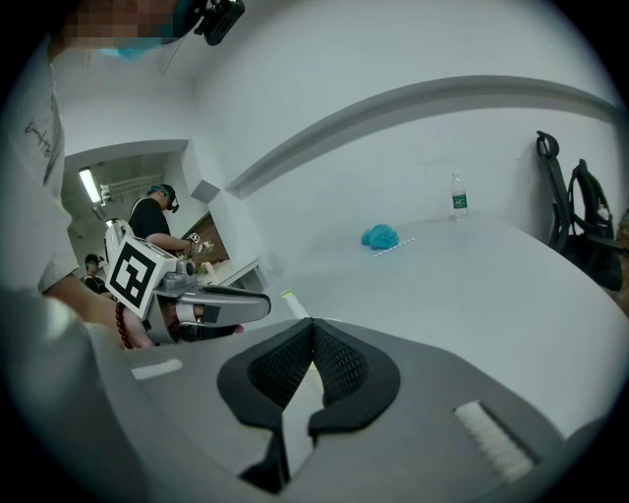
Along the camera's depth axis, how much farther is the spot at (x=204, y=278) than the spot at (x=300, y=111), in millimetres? 413 millimeters.
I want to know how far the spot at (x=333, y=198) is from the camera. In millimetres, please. 997 millimeters.
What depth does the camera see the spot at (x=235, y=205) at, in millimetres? 1333 millimeters.
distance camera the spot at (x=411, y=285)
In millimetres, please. 322 millimeters.
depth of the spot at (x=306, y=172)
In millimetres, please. 1006 millimeters.
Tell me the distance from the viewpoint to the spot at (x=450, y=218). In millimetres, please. 573 millimeters.
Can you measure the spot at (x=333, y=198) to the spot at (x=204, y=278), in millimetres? 1269 millimeters.
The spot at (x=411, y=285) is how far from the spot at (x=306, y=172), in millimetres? 987 millimeters.
